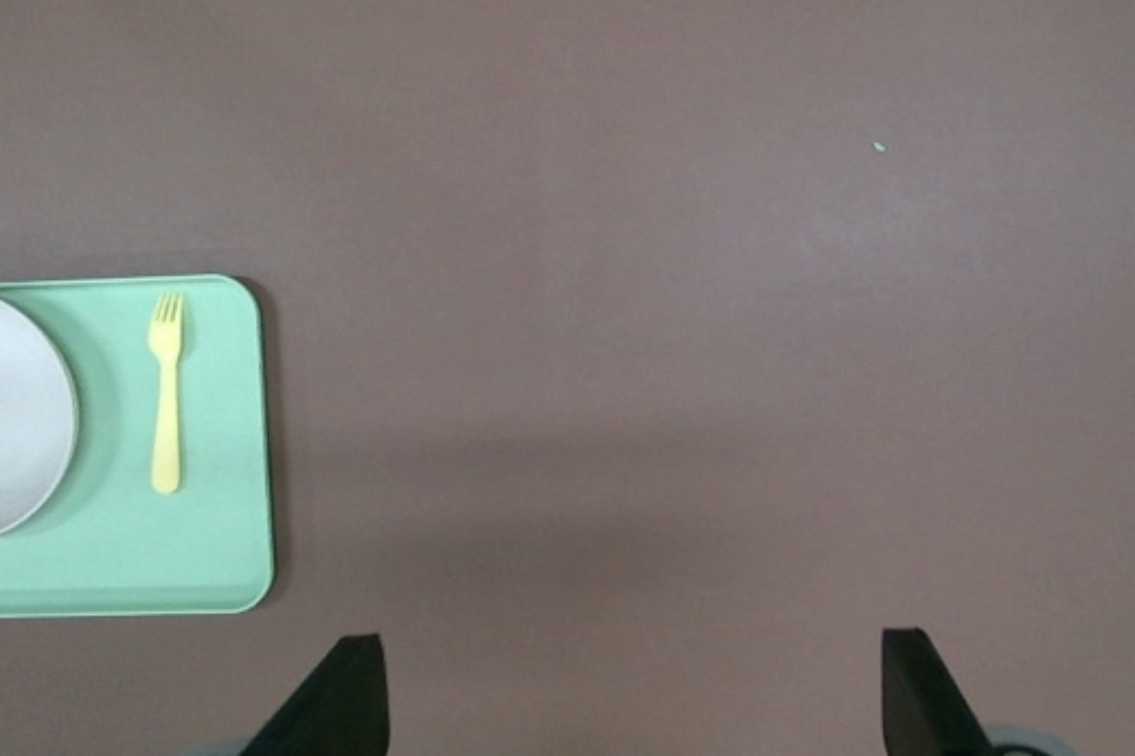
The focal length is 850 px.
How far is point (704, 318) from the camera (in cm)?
64.3
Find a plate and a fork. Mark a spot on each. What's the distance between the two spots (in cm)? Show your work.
Plate: at (31, 402), depth ≈ 66.8 cm
Fork: at (167, 323), depth ≈ 66.1 cm
Difference in the image plane ≈ 13.0 cm
Depth difference = 66.8 - 66.1 = 0.7 cm
Straight-line distance = √(difference in the image plane² + depth difference²) = √(13.0² + 0.7²) = 13.0 cm
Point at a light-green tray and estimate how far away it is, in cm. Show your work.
Position in the image: (112, 548)
Edge pixels: (122, 278), (129, 611)
Size in pixels = √((129 - 122)² + (611 - 278)²) = 333 px
True size ≈ 26.7 cm
Depth = focal length · true size / size in pixels = 850 · 26.7 / 333 = 68.2 cm
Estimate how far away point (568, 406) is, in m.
0.652
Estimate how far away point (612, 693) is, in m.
0.662
